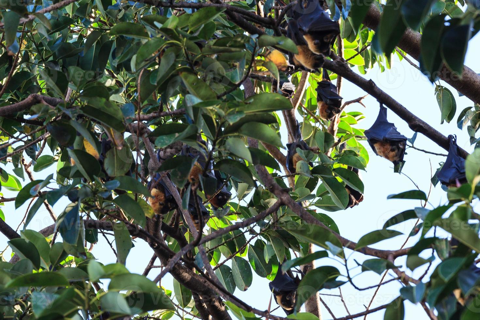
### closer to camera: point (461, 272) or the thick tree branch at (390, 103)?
Point (461, 272) is in front.

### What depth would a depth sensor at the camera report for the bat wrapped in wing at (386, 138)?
Roughly 10.0 ft from the viewpoint.

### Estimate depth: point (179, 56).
The camera is 7.1 ft from point (179, 56).

